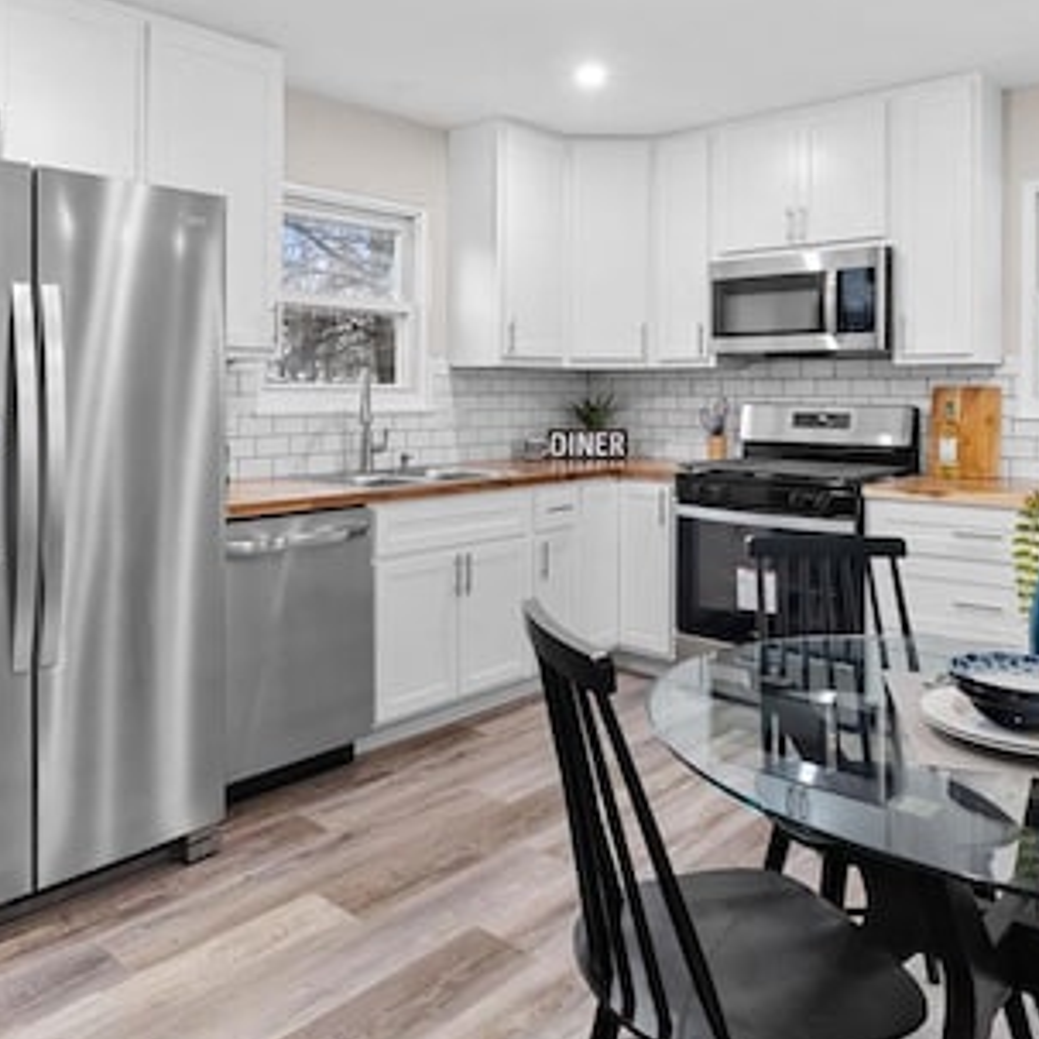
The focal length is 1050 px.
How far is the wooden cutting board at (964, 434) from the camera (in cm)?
409.0
